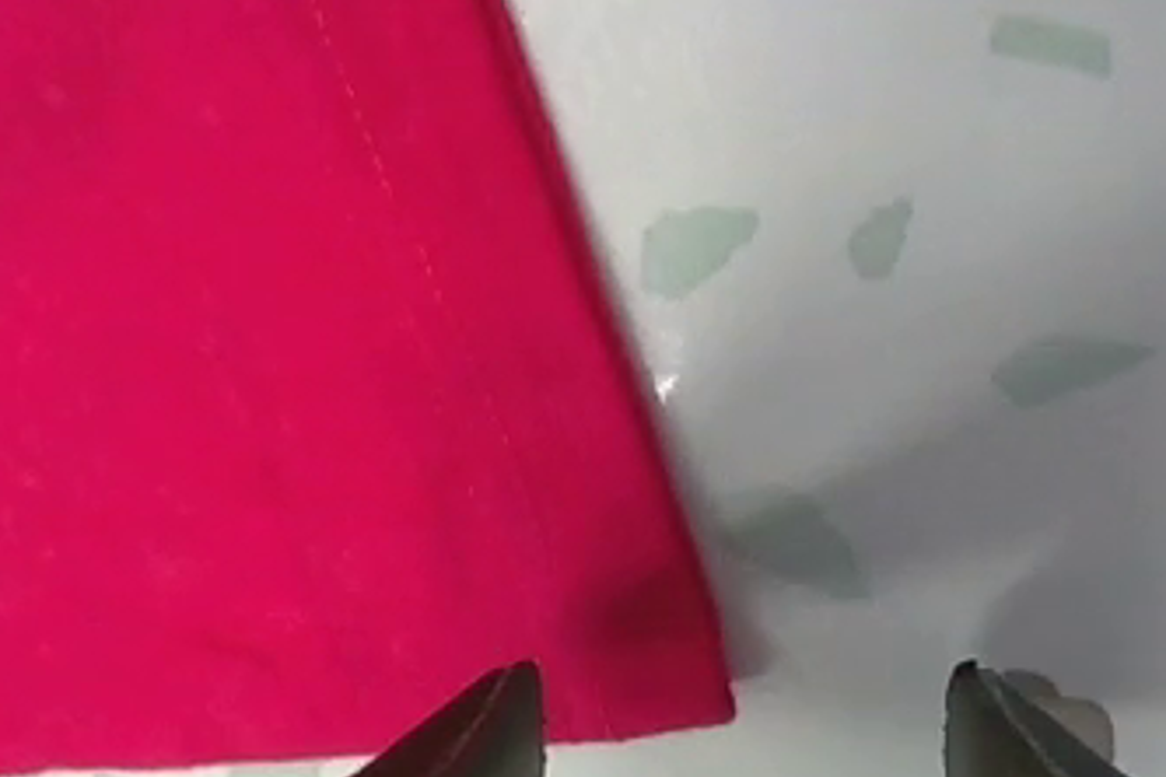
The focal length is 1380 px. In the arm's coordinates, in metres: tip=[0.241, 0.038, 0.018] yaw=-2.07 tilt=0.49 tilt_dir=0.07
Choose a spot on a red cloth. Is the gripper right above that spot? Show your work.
Red cloth: at (120, 376)
Where the gripper would land: (768, 646)
Offset right in the picture ≈ -0.078 m
Offset up in the picture ≈ 0.027 m
Picture right, in the arm's axes = (cos(yaw), sin(yaw)) = (cos(-2.07), sin(-2.07)) = (-0.479, -0.878)
Picture up, in the arm's axes = (-sin(yaw), cos(yaw)) = (0.878, -0.479)
Move = offset right · picture right + offset up · picture up = -0.078 · (-0.479, -0.878) + 0.027 · (0.878, -0.479) = (0.061, 0.056) m
Target = tip + move = (0.241, 0.038) + (0.061, 0.056) = (0.302, 0.094) m
Distance to move = √(0.061² + 0.056²) = 0.083 m
Lined up (within 0.02 m)? 0.083 ≥ 0.02, so no
